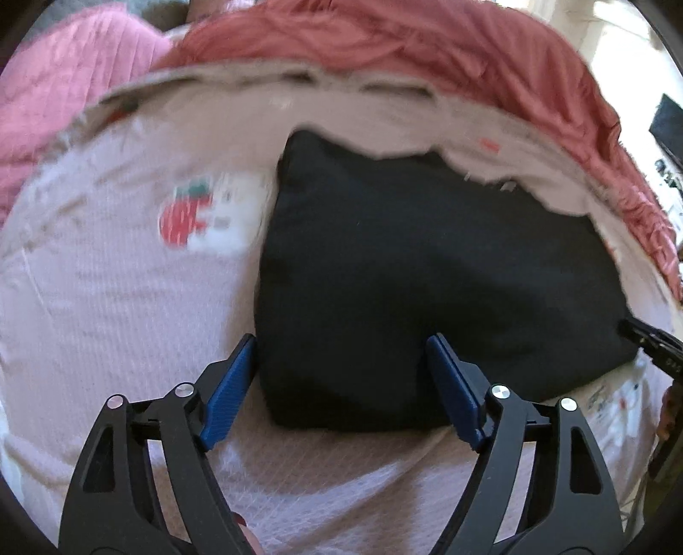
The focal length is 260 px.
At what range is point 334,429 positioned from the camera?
101mm

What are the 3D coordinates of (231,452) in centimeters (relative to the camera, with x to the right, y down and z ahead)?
(-4.7, 7.7, 8.6)

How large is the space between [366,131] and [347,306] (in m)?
0.249

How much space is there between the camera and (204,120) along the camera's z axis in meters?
0.246

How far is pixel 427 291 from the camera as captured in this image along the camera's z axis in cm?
11.9

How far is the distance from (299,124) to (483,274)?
25.0 cm

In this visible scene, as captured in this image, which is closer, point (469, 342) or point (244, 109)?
point (469, 342)

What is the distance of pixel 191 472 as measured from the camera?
3.8cm

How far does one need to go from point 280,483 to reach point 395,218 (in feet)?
0.484

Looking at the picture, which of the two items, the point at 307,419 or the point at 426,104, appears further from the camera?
the point at 426,104

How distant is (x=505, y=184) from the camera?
0.258 m

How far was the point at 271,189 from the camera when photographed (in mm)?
196

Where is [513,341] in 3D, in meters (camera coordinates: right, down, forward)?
(0.092, 0.037, 0.115)

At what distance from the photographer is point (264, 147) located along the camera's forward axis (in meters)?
0.226

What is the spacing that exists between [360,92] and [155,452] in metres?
0.499

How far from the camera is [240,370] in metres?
0.089

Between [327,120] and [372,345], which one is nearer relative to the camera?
[372,345]

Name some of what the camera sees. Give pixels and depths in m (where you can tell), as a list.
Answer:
- strawberry-print sheet [107,299]
- dark screen [668,124]
- black folded garment [427,265]: 0.127 m
